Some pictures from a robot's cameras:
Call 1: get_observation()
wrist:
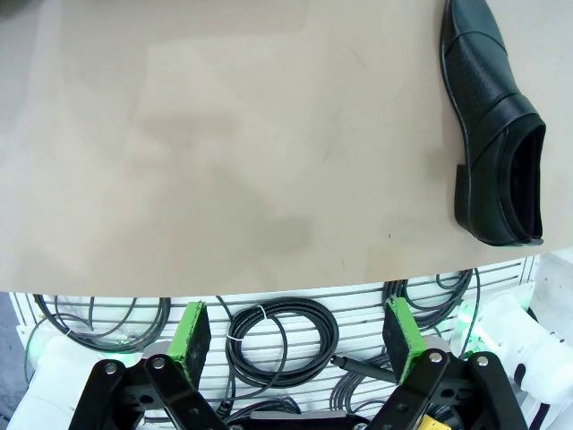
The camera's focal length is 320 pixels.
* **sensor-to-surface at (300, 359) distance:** 515mm
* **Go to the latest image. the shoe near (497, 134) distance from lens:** 229mm
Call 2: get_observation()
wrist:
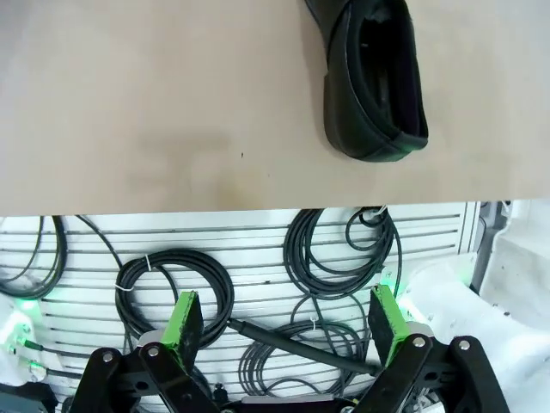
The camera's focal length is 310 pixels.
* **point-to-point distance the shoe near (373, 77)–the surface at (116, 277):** 425mm
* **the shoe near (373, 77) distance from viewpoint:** 219mm
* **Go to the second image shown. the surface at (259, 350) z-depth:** 492mm
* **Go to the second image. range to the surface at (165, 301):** 443mm
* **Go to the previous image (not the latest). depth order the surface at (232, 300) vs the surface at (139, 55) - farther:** the surface at (232, 300)
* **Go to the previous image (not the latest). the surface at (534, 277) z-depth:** 577mm
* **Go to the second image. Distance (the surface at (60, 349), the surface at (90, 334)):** 89mm
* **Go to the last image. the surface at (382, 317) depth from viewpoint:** 119mm
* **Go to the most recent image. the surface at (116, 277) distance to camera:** 419mm
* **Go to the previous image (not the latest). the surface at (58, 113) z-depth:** 236mm
